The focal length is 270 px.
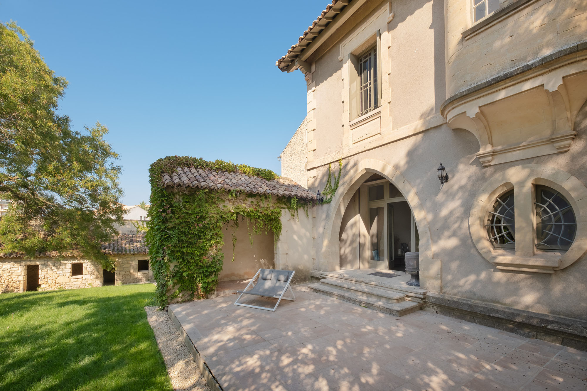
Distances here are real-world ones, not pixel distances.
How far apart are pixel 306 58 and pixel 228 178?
16.7ft

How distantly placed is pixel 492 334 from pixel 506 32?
15.0ft

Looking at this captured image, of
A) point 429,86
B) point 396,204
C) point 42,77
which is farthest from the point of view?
point 42,77

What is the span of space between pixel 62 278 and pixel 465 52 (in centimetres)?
2379

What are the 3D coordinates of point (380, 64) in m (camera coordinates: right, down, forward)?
(2.19, -3.30, 6.77)

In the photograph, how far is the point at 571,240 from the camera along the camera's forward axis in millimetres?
3820

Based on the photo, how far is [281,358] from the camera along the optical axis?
11.0 feet

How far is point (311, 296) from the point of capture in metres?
6.53

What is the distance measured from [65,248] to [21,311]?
1262 centimetres

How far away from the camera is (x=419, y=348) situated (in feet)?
11.8

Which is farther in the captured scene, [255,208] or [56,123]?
[56,123]

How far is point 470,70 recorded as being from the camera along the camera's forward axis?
4.48 meters

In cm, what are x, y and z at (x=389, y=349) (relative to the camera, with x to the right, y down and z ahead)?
(128, 204, 357)

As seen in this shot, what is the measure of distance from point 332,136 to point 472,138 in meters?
4.08

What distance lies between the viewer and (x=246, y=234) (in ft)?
31.9

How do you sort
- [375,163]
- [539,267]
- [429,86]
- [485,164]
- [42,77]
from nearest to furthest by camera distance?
[539,267], [485,164], [429,86], [375,163], [42,77]

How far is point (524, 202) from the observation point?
4148mm

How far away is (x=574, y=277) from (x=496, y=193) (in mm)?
1490

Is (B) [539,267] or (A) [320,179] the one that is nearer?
(B) [539,267]

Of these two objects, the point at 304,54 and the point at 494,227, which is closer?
the point at 494,227

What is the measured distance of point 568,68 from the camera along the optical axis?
3.39 meters

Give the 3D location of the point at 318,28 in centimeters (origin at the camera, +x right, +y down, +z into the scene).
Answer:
(73, -489, 787)

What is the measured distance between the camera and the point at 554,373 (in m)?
2.95
